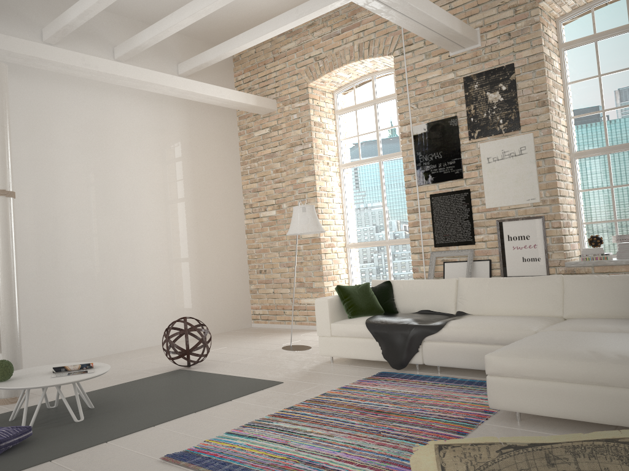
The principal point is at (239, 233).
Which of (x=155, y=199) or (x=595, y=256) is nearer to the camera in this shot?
(x=595, y=256)

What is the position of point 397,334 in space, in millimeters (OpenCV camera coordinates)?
(1444, 932, 5002)

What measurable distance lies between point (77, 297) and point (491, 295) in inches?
190

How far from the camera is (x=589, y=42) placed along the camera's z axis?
20.7 feet

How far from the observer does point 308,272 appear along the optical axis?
27.5 ft

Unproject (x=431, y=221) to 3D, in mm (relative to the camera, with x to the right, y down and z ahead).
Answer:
(2455, -148, 6986)

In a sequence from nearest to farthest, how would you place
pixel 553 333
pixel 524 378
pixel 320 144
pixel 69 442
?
pixel 524 378, pixel 69 442, pixel 553 333, pixel 320 144

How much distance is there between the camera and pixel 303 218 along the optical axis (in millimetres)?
6140

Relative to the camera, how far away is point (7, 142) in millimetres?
5032

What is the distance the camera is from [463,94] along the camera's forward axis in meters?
6.68

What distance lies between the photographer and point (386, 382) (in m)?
4.59

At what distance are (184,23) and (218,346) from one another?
13.7ft

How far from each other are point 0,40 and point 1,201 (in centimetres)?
191

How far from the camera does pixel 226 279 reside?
29.3 ft

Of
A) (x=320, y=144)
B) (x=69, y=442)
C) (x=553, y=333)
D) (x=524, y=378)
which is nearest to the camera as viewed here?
(x=524, y=378)

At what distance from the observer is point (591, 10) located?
20.7 feet

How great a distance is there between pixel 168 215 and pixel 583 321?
551 cm

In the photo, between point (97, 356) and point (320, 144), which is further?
point (320, 144)

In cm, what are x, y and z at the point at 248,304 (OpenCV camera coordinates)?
(16, 121, 922)

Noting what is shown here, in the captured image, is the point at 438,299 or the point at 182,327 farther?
the point at 182,327

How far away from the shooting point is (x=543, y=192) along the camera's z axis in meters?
6.07

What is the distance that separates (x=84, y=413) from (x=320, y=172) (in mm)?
5314

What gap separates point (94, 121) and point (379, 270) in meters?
4.68
